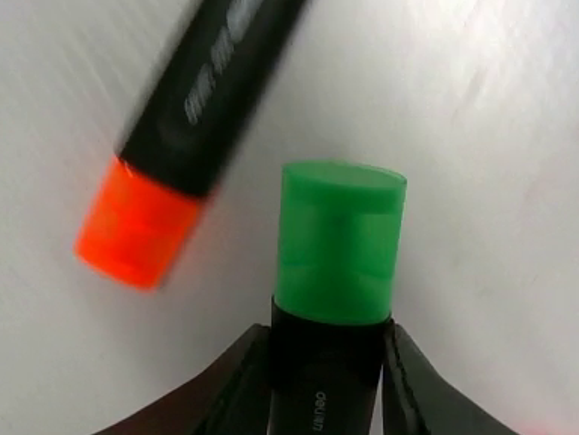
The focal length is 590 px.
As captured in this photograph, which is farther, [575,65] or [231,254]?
[231,254]

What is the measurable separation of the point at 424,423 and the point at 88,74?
14.6 centimetres

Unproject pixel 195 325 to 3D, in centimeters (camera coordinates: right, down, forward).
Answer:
(-3.1, 3.6, 19.8)

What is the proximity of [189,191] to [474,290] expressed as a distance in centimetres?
9.3

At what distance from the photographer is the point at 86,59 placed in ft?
0.598

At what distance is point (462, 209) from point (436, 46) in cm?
4.8

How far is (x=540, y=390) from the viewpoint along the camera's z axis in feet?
0.620

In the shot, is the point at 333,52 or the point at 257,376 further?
the point at 333,52

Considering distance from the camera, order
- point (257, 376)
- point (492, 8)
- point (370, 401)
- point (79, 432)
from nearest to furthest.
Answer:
point (257, 376) < point (370, 401) < point (492, 8) < point (79, 432)

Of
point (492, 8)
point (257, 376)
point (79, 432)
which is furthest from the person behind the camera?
point (79, 432)

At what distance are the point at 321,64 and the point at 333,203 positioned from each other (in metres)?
0.069

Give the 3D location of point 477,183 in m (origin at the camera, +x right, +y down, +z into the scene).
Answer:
(0.057, -0.010, 0.176)

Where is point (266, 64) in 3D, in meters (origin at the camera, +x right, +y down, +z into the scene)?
(-0.006, -0.041, 0.164)

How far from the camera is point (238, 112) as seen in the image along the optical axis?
0.167 m

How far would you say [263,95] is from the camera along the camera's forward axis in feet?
0.584

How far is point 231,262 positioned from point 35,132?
0.230 ft

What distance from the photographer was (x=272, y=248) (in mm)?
188

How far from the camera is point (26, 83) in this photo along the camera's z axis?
7.32 inches

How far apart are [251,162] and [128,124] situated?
0.038 metres

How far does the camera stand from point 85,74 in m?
0.183

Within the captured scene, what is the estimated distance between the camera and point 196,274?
0.193m

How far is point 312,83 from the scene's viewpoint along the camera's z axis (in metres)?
0.176

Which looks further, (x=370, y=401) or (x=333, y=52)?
(x=333, y=52)
